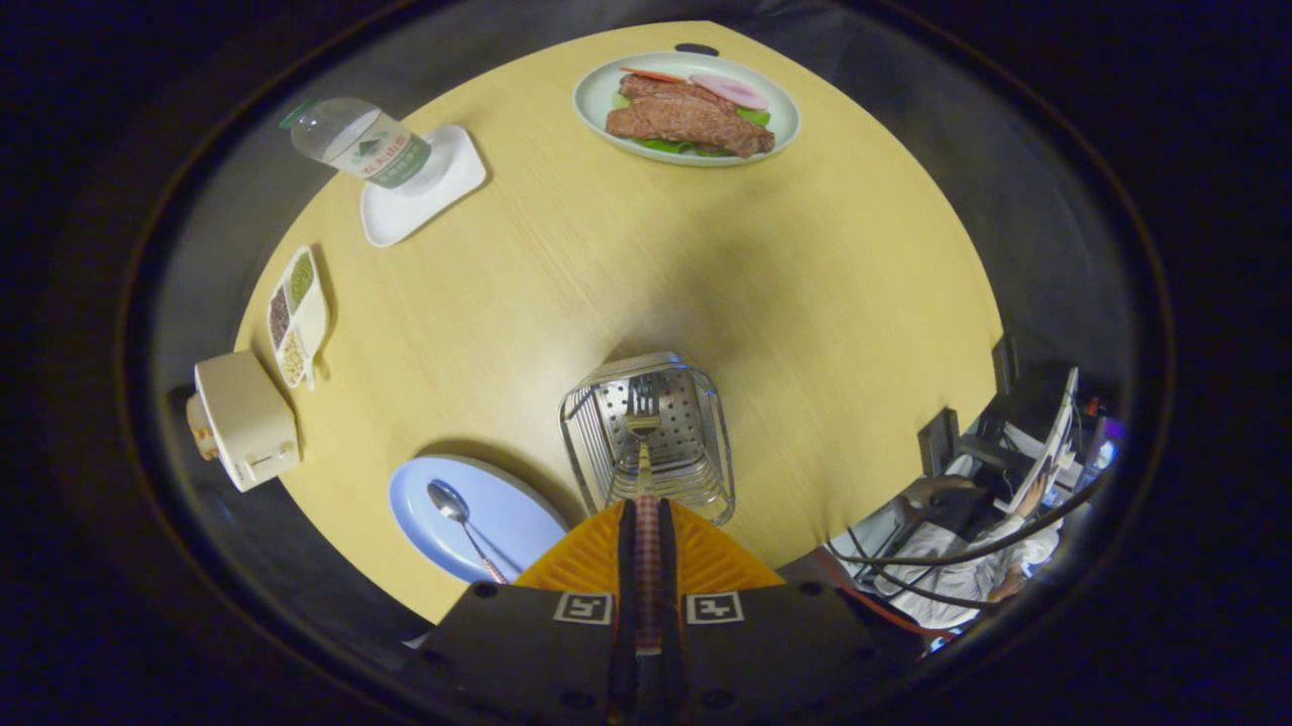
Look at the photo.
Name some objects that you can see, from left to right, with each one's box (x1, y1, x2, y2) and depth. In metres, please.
1. blue oval plate: [390, 456, 567, 583]; 0.267 m
2. metal spoon: [427, 480, 509, 584]; 0.254 m

